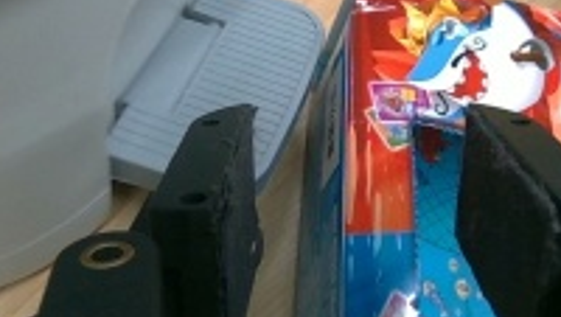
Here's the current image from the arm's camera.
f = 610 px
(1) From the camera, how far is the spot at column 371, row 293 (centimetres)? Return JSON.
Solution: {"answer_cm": 11.4}
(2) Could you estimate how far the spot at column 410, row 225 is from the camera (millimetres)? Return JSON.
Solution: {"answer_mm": 125}
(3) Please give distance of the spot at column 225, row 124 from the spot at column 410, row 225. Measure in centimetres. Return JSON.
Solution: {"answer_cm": 4.7}
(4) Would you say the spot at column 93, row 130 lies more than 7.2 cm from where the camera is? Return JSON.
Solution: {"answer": true}
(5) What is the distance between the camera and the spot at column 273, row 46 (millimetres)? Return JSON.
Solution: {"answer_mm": 167}
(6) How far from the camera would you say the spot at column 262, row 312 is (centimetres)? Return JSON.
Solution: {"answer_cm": 15.7}
